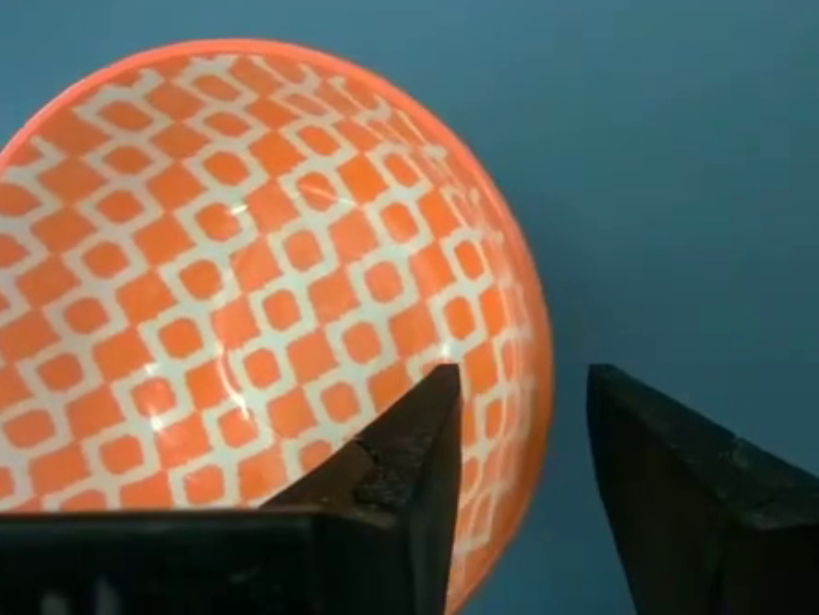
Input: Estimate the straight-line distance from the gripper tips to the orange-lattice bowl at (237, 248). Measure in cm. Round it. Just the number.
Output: 8
